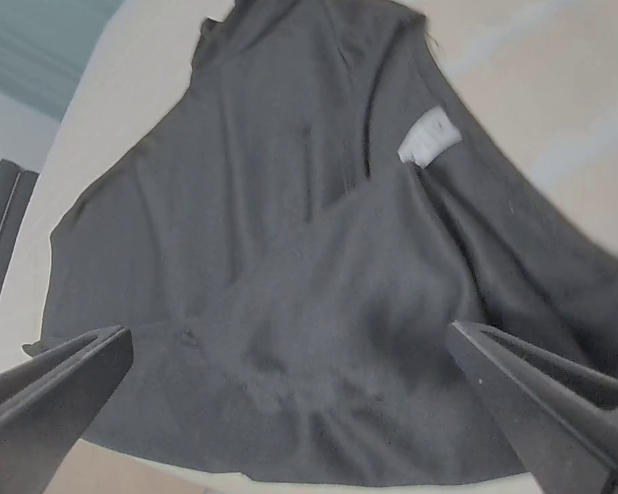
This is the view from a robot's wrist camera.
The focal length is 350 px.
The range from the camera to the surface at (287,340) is 6.7 inches.
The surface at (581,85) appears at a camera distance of 4.7 inches.
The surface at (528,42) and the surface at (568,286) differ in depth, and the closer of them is the surface at (568,286).
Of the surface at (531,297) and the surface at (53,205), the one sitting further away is the surface at (53,205).
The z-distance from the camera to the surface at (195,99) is 12.6 inches.
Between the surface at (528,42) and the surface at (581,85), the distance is 1.4 inches.
